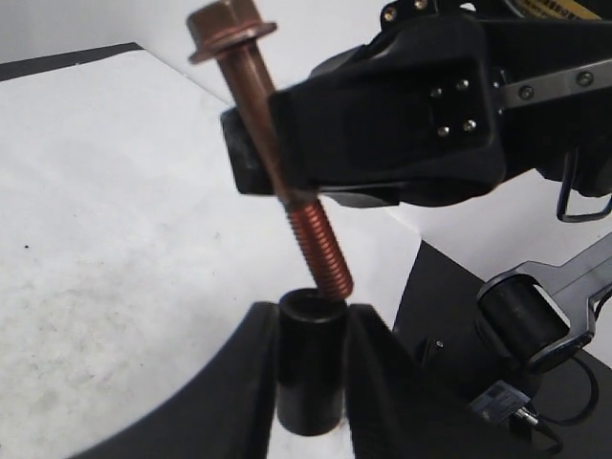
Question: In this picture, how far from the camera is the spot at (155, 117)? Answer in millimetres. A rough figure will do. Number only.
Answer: 706

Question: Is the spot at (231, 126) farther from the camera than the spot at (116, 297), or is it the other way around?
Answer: spot at (116, 297)

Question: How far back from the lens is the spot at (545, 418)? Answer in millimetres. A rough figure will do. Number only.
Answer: 594

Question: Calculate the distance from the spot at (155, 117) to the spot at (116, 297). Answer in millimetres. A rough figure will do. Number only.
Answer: 343

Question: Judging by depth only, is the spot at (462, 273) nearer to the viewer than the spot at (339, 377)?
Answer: No

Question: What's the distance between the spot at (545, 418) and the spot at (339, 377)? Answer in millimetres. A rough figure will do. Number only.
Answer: 602

